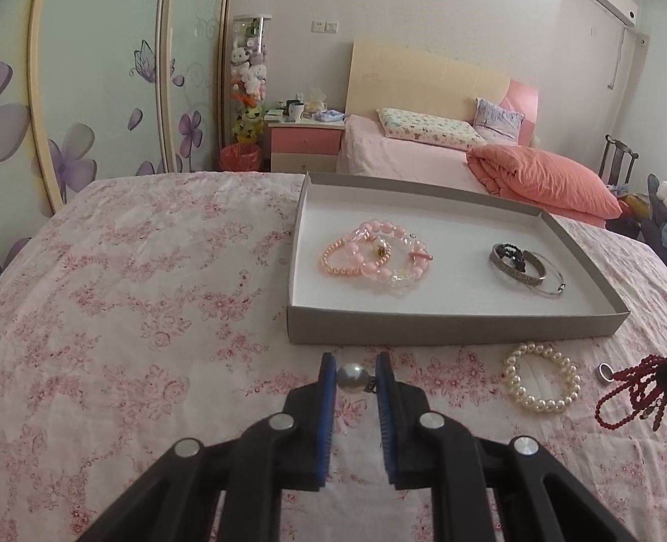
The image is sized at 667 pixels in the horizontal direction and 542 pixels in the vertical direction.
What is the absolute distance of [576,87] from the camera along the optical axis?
5.474 feet

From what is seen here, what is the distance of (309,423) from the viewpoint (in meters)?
0.079

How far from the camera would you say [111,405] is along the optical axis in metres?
0.143

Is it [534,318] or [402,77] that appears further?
[402,77]

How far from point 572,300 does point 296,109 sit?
1.875 metres

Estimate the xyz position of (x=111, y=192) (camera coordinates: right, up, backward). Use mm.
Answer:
(-325, 118, -357)

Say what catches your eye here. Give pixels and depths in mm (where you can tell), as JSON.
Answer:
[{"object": "dark red bead strand", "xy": [632, 397]}, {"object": "white pearl bracelet", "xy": [542, 377]}, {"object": "pink floral cloth", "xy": [130, 311], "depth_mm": 203}, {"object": "bed", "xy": [408, 154], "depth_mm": 1447}, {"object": "grey shallow tray", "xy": [453, 329], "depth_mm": 190}]

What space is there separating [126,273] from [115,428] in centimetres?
14.5

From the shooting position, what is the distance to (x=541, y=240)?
1.121ft

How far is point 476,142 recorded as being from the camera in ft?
5.275

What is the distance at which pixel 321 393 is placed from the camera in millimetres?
91

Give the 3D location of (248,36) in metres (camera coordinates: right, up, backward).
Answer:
(-0.554, 1.454, -1.465)

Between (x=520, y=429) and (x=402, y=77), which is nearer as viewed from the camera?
(x=520, y=429)

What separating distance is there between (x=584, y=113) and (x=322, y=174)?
2.967m

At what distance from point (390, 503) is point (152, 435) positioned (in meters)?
0.136

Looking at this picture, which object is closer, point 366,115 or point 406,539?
point 406,539

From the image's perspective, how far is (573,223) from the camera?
0.422 m

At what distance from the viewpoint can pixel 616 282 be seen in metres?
0.298
